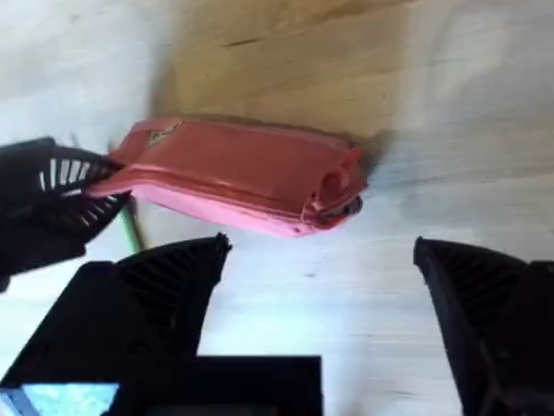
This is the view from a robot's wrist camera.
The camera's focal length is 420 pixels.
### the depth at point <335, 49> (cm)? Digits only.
32.1

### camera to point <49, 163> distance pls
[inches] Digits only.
12.6

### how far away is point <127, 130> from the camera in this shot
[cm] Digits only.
42.9

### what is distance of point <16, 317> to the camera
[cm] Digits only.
62.1

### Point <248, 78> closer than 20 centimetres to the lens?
nope

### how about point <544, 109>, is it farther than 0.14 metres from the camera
yep

